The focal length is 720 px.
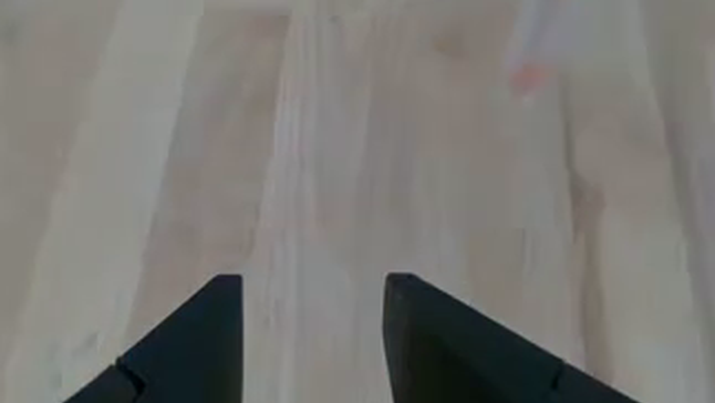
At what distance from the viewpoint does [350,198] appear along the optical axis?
0.33m

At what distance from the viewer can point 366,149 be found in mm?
344

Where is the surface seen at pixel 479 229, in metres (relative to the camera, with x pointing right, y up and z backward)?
(0.052, -0.012, -0.330)

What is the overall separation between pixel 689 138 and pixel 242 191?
0.700 ft

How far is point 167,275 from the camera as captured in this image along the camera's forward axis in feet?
0.99

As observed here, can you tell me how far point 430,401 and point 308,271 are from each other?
22.4 cm

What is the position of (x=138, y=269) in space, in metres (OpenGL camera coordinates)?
(-0.095, -0.029, -0.303)

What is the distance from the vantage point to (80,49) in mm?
356

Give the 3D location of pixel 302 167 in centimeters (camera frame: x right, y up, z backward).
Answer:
(-2.7, 1.6, -33.6)

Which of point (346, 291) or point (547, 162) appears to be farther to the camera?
point (547, 162)

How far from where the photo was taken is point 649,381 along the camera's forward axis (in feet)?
1.00

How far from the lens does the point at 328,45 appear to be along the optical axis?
0.37m

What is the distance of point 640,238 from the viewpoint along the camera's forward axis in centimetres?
33.6

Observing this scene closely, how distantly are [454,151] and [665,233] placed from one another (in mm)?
96

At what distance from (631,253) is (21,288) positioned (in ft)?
0.87

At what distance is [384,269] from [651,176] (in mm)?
134

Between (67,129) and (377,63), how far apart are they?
15.9 centimetres

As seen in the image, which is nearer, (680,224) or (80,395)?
(80,395)

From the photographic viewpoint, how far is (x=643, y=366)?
0.31m

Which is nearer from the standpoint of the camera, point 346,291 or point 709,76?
point 346,291

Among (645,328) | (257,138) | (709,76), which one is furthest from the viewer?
(709,76)

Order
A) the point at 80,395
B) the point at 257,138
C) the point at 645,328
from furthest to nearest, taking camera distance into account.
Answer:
1. the point at 257,138
2. the point at 645,328
3. the point at 80,395

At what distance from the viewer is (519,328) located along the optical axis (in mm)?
310
